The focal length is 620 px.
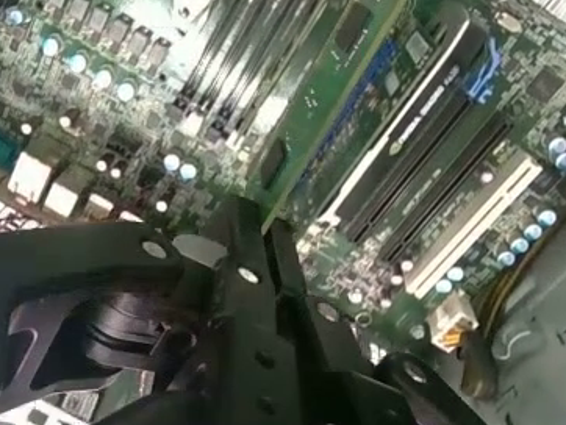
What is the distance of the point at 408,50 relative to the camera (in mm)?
253

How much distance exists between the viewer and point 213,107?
0.991 feet

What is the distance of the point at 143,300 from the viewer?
4.31 inches

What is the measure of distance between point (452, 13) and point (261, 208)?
0.410 ft

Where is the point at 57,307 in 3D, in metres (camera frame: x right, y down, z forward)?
(-0.035, 0.015, 0.093)

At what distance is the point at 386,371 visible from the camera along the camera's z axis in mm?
121

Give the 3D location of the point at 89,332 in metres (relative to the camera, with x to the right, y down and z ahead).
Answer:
(-0.034, 0.021, 0.106)

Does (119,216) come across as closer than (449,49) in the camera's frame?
No

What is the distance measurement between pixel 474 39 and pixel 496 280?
151 mm

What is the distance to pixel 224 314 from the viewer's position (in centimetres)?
10.3

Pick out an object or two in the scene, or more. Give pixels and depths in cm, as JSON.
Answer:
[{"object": "motherboard", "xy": [103, 85], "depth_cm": 29.4}]

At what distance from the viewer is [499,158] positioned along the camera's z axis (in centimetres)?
30.8

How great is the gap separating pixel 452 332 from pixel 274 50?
6.48 inches

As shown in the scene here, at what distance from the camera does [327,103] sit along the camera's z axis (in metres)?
0.162

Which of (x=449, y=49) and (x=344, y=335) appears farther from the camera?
(x=449, y=49)

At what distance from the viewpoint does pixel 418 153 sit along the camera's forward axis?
0.309m

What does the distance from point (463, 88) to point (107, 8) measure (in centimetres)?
16.4

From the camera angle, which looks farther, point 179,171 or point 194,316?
point 179,171
